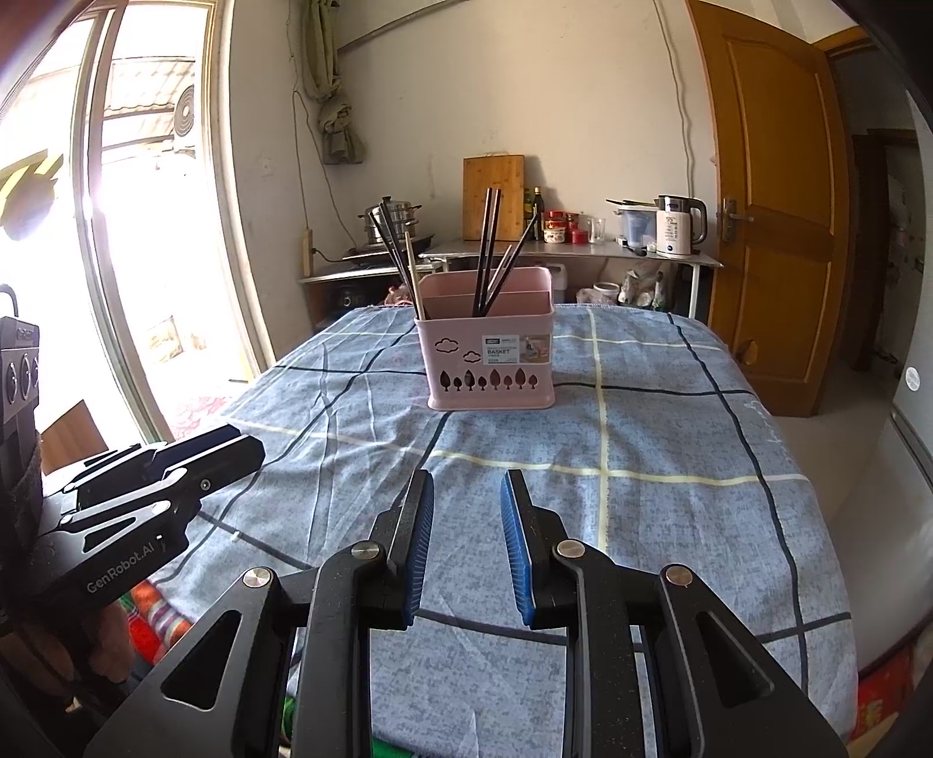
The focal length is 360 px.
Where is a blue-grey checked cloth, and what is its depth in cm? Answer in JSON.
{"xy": [659, 459], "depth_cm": 29.3}
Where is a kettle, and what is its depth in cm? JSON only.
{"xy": [675, 211], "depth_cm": 101.0}
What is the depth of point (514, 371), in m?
0.385
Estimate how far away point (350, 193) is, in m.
1.763
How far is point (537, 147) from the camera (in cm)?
140.6
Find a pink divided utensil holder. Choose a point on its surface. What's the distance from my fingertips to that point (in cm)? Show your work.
Where the fingertips would meet: pixel (466, 490), depth: about 12.9 cm
Pink divided utensil holder: pixel (490, 361), depth: about 38.2 cm
Forward = object depth - fingertip depth = 38.2 - 12.9 = 25.3 cm
Right of the fingertips: about 2.7 cm
Down from the fingertips: about -6.8 cm
Total distance = sqrt(forward^2 + right^2 + down^2) = sqrt(25.3^2 + 2.7^2 + (-6.8)^2) = 26.3 cm
